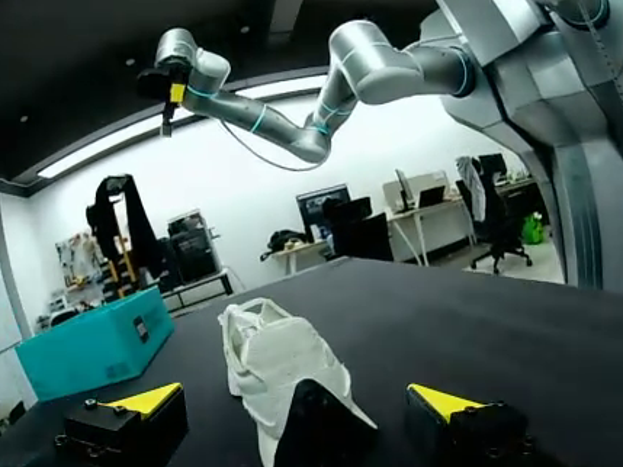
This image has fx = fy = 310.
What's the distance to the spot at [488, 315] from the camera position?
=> 0.34 m
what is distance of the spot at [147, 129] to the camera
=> 2.88 m
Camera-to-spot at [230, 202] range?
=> 3.27 m
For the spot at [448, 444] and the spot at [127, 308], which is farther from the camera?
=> the spot at [127, 308]
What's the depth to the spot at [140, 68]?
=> 2.73 m
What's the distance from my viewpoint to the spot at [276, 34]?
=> 2.79 m
